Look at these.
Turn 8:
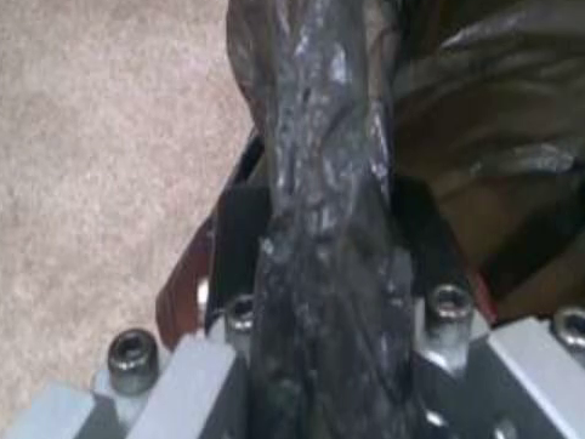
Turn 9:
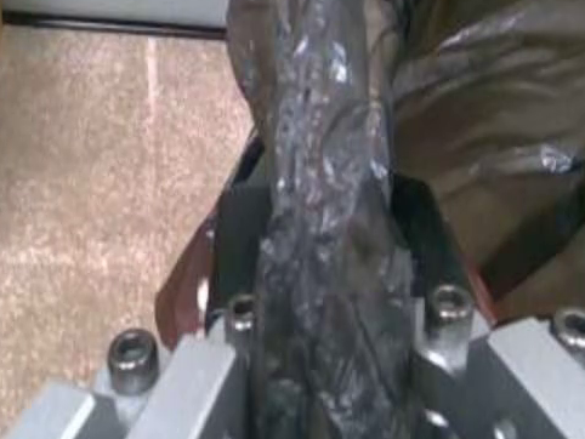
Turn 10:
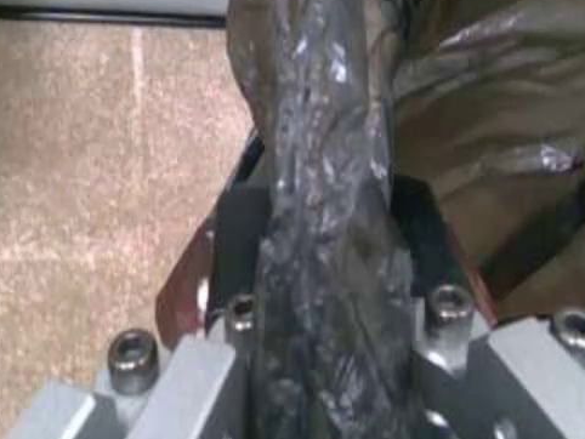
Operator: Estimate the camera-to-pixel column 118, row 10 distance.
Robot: approx. 75.2 cm
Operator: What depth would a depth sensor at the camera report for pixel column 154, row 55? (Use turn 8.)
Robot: approx. 80.2 cm
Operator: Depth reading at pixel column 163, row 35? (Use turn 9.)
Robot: approx. 78.6 cm
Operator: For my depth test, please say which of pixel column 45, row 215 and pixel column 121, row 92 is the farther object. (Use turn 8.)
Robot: pixel column 121, row 92
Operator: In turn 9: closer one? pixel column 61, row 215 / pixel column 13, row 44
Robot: pixel column 61, row 215
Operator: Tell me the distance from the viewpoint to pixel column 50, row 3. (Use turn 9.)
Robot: approx. 73.0 cm
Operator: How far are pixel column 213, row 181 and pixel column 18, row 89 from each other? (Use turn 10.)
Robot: approx. 24.3 cm
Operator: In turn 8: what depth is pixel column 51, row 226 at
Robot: approx. 62.9 cm
